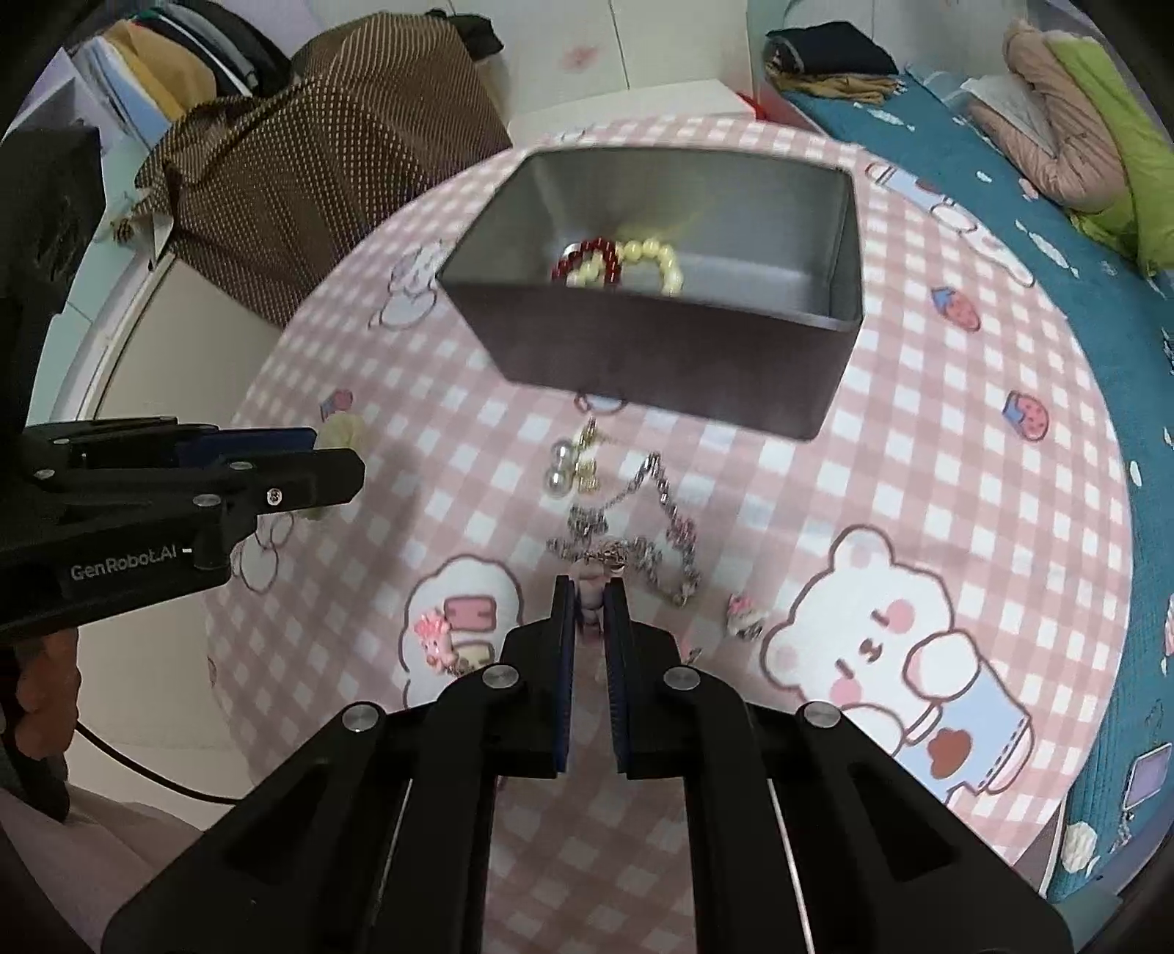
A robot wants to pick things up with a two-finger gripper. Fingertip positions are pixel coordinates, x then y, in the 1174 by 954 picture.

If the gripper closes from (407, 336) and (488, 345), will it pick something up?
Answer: No

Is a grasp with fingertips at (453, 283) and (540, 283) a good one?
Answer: Yes

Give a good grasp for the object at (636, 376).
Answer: [[792, 283], [890, 304]]

